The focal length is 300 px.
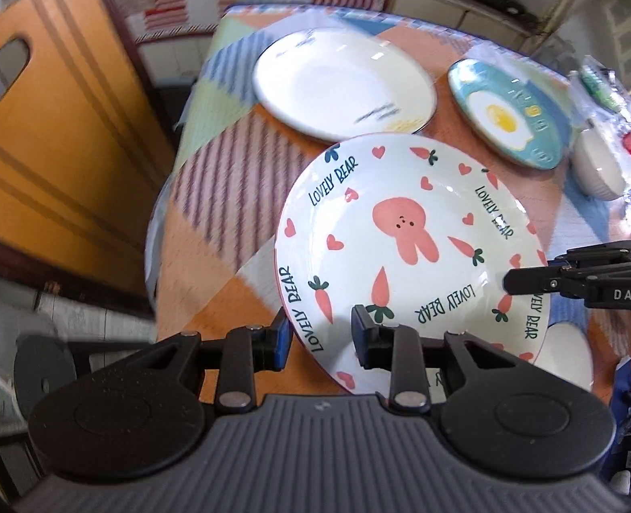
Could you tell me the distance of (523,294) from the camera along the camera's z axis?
178mm

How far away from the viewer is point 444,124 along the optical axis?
0.320m

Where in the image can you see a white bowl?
(599,167)

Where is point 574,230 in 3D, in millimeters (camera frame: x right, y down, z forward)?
(354, -32, 297)

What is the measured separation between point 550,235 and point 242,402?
0.384 metres

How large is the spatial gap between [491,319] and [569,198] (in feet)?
0.993

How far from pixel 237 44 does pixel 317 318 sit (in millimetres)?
386

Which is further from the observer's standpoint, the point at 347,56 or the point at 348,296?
the point at 347,56

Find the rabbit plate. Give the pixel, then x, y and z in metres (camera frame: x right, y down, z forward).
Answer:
[405,251], at (0.060, -0.003, 0.197)

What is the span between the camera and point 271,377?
0.685ft

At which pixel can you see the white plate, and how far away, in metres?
[340, 83], 0.317 metres

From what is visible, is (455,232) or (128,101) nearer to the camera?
(455,232)

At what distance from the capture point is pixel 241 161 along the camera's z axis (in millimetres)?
275

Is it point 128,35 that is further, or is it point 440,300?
point 128,35

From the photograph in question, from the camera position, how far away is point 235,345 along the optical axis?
0.295ft

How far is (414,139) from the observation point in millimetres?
205

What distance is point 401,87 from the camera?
300mm

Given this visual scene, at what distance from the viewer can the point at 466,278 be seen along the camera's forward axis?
0.194 metres

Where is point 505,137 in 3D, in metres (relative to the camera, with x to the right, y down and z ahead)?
(0.250, -0.154, 0.315)

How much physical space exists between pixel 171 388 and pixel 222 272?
187 mm
